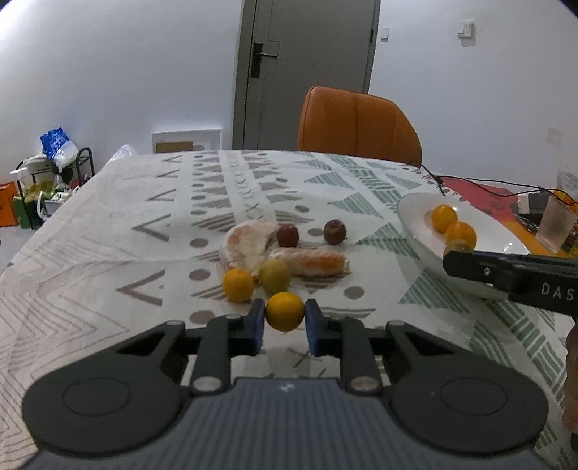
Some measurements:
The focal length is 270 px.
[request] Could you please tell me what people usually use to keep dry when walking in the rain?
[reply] An umbrella
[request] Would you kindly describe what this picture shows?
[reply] A black gripper is in front of a small round orange fruit, with more fruit and a white bowl on a marble-patterned surface in a room with a door and a chair.
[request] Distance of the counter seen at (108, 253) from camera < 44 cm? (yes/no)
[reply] Yes
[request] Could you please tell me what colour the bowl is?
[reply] The bowl is white.
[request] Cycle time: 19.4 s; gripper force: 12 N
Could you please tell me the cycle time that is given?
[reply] 19.4 s
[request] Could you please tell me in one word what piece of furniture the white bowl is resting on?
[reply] Table
